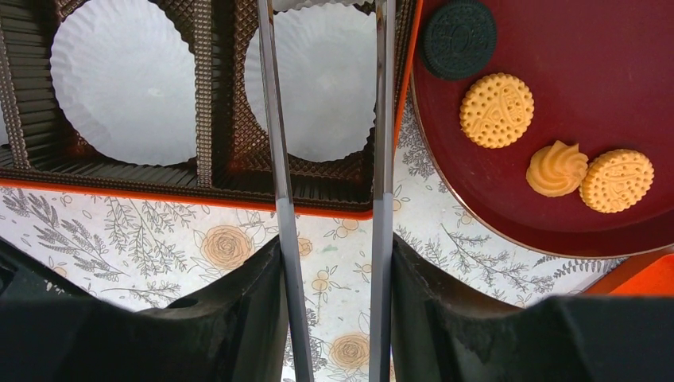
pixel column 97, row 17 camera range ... 20 cm.
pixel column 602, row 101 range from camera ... 24 cm.
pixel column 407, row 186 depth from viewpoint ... 26 cm.
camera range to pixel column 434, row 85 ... 23 cm.
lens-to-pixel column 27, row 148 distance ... 19 cm.
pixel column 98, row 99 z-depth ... 22 cm.
